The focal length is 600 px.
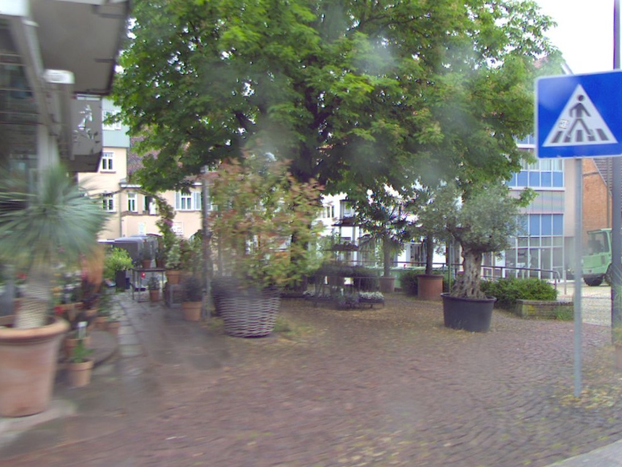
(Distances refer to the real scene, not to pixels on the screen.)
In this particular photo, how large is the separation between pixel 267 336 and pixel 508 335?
367cm

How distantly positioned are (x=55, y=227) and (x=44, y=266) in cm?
31

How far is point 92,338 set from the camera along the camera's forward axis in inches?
253

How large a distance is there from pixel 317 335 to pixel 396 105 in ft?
18.9

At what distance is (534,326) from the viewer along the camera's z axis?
10.4 m

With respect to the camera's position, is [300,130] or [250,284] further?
[300,130]

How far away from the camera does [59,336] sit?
17.6 feet

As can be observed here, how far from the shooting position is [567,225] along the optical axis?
45827 mm

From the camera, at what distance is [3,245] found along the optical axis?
444cm

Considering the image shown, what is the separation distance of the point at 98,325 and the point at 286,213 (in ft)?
9.09

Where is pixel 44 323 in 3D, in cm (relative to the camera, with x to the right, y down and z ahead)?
(-211, 68, 470)

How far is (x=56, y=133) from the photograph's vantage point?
8493mm

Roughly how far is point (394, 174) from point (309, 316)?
11.6 feet

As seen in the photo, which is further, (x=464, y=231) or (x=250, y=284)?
(x=464, y=231)

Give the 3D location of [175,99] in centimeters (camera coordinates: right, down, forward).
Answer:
(-303, -285, 1329)

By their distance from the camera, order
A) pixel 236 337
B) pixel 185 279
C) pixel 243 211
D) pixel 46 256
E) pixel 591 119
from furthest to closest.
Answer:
1. pixel 185 279
2. pixel 243 211
3. pixel 236 337
4. pixel 591 119
5. pixel 46 256

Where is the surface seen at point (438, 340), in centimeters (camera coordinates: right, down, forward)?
(170, 138, 816)

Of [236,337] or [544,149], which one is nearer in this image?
[544,149]

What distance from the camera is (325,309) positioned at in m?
11.5

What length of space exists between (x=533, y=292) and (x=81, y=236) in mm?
11357

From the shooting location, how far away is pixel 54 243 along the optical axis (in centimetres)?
450

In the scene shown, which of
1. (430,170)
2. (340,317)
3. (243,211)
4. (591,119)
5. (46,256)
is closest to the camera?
(46,256)

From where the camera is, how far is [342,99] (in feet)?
35.1
